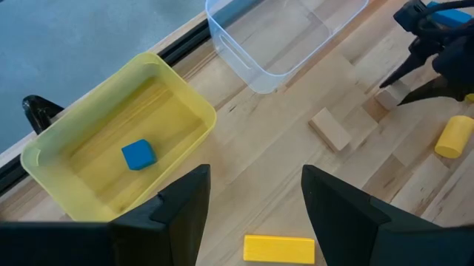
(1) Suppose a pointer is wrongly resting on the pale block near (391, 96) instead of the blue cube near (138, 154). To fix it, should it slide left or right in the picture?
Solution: Left.
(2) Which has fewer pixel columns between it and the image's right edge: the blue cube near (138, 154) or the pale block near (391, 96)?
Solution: The pale block.
